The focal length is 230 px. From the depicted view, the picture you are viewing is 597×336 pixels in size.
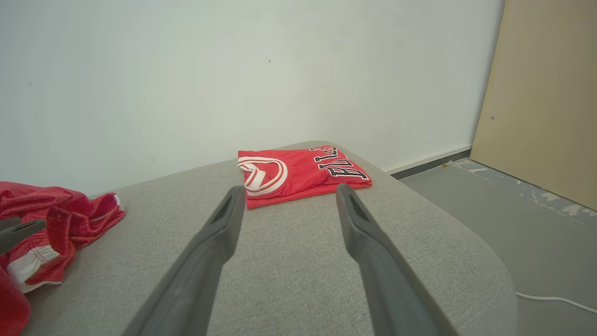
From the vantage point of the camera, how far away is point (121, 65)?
1.759 ft

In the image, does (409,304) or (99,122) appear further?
(99,122)

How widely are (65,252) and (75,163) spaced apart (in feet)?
1.504

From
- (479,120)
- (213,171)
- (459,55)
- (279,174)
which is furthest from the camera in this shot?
(479,120)

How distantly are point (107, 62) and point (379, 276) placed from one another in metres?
0.742

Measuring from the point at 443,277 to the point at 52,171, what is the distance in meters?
0.888

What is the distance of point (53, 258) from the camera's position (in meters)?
0.251

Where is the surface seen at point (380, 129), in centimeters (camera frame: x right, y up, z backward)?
(30.9, 21.3, -86.5)

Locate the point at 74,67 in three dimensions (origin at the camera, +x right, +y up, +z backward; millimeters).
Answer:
(-530, 279, -506)

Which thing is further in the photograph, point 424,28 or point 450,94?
point 450,94

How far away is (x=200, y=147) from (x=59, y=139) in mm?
341

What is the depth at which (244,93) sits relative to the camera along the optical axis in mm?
655

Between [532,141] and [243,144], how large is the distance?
3.523ft

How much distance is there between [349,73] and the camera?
73.4 centimetres

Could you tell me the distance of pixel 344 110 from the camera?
2.563 feet

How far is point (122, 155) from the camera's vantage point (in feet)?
2.019

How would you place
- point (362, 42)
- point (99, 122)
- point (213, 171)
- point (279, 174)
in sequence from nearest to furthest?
point (279, 174)
point (213, 171)
point (99, 122)
point (362, 42)

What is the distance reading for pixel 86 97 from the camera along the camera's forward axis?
53.7 centimetres

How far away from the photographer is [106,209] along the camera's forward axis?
1.166 ft

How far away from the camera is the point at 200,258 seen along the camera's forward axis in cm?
7.1

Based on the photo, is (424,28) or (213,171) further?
(424,28)

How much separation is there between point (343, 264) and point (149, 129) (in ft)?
2.065

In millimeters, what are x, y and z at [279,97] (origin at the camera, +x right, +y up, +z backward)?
(-61, 269, -693)
